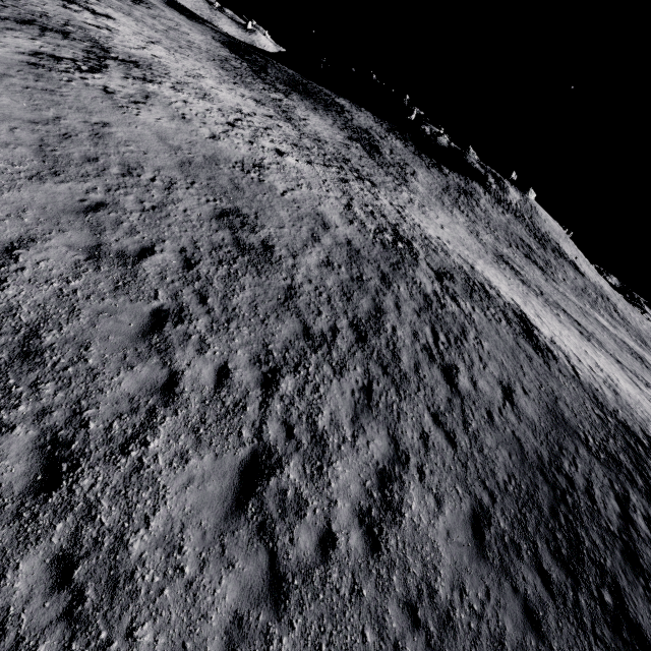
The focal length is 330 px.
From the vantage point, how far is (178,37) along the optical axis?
130 feet

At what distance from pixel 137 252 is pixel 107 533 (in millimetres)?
6518

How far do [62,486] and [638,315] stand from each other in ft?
308

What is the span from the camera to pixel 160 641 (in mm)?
4473

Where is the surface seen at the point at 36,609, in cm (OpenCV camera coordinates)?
(-368, 362, 414)

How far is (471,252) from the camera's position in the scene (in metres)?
32.5

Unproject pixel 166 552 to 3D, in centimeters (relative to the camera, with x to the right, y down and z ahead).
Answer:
(-249, 355, 508)

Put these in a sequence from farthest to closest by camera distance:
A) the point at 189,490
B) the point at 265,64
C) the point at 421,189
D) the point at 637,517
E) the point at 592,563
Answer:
the point at 265,64, the point at 421,189, the point at 637,517, the point at 592,563, the point at 189,490

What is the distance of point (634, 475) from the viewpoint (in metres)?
12.8

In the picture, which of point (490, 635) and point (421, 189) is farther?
point (421, 189)

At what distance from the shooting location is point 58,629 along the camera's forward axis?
13.5 ft

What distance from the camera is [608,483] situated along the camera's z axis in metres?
11.6

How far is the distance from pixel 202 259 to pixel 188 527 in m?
6.94

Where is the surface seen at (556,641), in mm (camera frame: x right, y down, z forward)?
(4935, 6735, 6941)

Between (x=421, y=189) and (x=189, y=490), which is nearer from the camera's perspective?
(x=189, y=490)

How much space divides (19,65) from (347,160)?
28181 millimetres

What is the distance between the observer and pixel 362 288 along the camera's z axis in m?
13.2

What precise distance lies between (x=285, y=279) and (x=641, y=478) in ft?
52.1

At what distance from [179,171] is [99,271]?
21.0ft

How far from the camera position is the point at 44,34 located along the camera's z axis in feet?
45.8

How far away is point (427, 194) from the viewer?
4731 cm

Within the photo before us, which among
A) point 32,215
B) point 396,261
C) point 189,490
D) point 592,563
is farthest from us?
point 396,261

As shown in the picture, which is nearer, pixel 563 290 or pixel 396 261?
pixel 396 261
